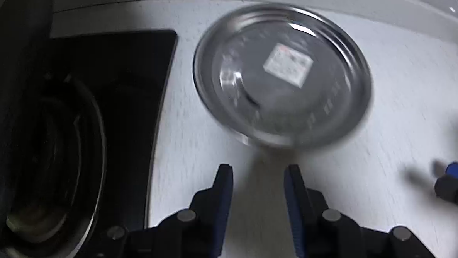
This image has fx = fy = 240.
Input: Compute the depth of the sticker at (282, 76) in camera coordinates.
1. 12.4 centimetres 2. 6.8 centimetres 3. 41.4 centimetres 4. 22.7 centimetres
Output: 4
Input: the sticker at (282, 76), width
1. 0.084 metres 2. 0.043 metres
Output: 2
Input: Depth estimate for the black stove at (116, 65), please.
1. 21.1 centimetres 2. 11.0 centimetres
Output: 1
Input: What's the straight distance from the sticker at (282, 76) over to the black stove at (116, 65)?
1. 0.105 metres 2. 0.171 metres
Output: 2
